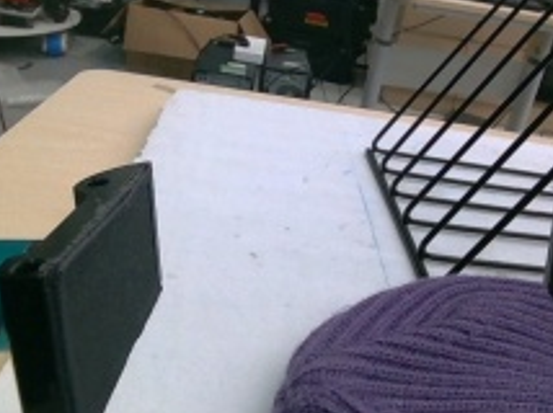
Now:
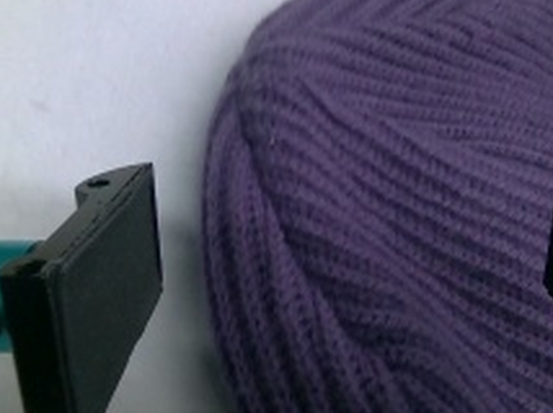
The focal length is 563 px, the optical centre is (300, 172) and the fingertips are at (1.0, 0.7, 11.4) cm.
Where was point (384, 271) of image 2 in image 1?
out of view
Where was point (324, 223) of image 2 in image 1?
out of view
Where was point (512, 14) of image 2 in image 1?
[498, 310]
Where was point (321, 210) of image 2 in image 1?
out of view
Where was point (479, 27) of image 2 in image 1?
[473, 325]
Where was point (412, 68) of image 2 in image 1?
[426, 369]
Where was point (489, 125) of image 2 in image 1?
[505, 409]
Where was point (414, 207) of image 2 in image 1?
out of view
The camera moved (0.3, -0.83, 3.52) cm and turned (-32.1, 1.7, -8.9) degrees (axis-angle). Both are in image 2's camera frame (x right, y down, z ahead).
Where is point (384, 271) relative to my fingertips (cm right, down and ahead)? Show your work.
Match in image 1: out of view, so can't triangulate
Depth by eye ≈ 12.0 cm
Right of the camera = (x - centre x) × depth / focal length = (384 - 300) × 12.0 / 563 = 1.8 cm
Down from the camera = (y - centre y) × depth / focal length = (271 - 172) × 12.0 / 563 = 2.1 cm
From the fingertips = (right, down, depth) - fingertips = (1.8, 2.1, 12.0) - (1.0, 0.7, 11.4) = (0.8, 1.4, 0.6) cm
Between the fingers? maybe
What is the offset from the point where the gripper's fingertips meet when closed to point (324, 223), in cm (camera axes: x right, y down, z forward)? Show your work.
Match in image 1: out of view, so can't triangulate
Depth by eye ≈ 12.0 cm
Right of the camera = (x - centre x) × depth / focal length = (324 - 300) × 12.0 / 563 = 0.5 cm
Down from the camera = (y - centre y) × depth / focal length = (223 - 172) × 12.0 / 563 = 1.1 cm
From the fingertips = (right, down, depth) - fingertips = (0.5, 1.1, 12.0) - (1.0, 0.7, 11.4) = (-0.5, 0.4, 0.6) cm
Between the fingers? maybe
